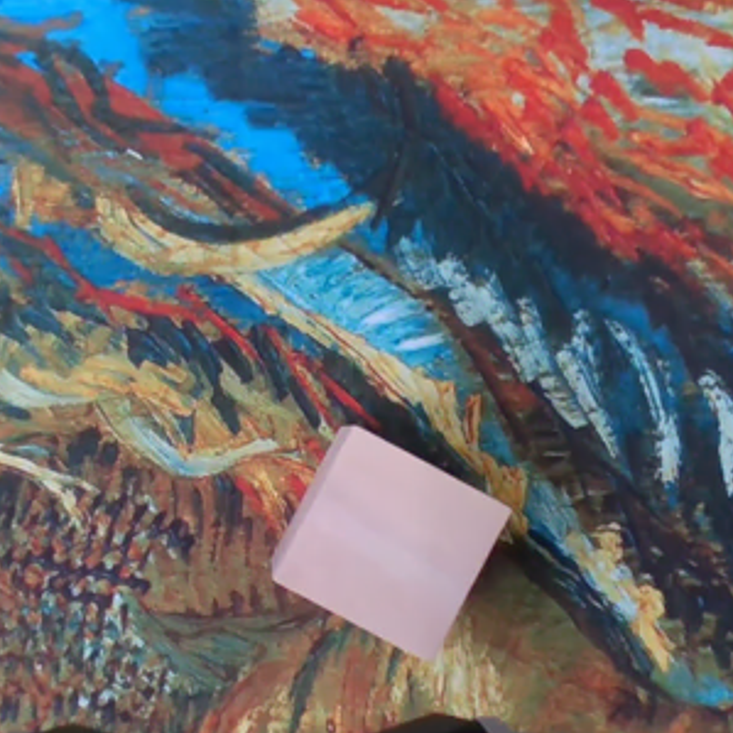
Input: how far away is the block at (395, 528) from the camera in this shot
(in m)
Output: 0.361 m
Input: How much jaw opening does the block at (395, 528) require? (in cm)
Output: 6.1 cm
